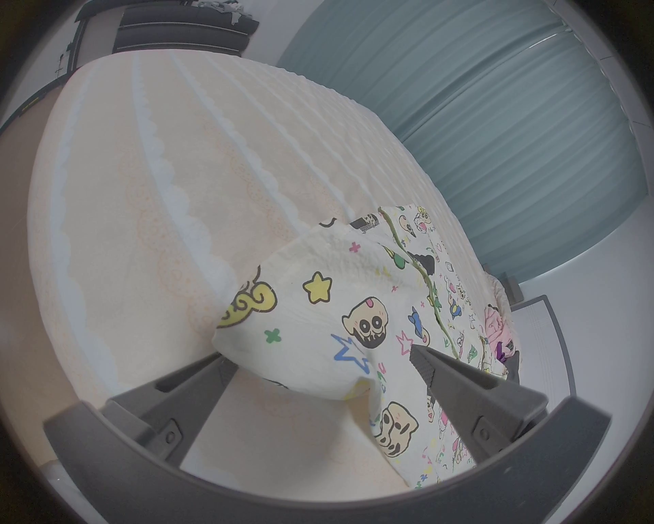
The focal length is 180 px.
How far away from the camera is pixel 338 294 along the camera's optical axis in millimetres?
123

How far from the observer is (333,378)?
76 mm

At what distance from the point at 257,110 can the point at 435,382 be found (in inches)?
12.16

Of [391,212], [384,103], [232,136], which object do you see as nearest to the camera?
[232,136]

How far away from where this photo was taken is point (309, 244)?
0.10 m

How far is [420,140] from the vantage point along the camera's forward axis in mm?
1106

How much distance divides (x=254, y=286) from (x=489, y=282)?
5.172ft

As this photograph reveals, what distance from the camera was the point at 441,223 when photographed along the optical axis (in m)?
0.54

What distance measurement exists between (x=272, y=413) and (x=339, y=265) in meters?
0.09

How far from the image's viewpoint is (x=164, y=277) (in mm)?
68

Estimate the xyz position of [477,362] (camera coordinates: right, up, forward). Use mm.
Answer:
(320, -212, 269)

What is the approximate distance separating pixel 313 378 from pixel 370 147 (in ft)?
1.58

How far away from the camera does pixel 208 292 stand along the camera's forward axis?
8.0 cm

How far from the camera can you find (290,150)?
179 millimetres

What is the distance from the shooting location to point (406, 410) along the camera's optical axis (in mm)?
103

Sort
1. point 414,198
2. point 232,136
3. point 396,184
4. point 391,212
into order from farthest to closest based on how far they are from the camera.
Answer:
point 414,198, point 396,184, point 391,212, point 232,136

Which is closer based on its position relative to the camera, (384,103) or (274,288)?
(274,288)

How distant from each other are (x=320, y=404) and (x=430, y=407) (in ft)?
0.49

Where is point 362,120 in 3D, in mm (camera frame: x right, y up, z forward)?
(133, 528, 543)

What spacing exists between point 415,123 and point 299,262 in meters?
1.58

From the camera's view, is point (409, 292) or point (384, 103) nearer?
point (409, 292)

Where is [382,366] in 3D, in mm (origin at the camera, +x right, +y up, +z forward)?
(42, -79, 119)

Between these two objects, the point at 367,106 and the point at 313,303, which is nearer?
the point at 313,303
